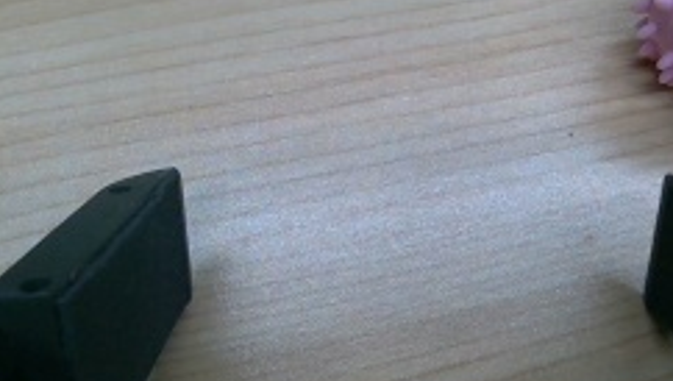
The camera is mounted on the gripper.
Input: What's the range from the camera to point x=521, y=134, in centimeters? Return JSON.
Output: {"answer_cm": 11.7}
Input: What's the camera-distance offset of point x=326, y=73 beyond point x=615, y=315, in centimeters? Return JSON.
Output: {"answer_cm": 2.3}
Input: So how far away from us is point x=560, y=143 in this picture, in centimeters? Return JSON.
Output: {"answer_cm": 11.6}
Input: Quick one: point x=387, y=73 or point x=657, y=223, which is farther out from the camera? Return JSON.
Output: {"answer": "point x=387, y=73"}
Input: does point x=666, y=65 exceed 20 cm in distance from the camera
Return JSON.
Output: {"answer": false}
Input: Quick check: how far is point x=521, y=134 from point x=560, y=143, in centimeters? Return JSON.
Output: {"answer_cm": 0.8}
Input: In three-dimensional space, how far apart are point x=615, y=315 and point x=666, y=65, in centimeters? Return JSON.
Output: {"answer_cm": 4.8}
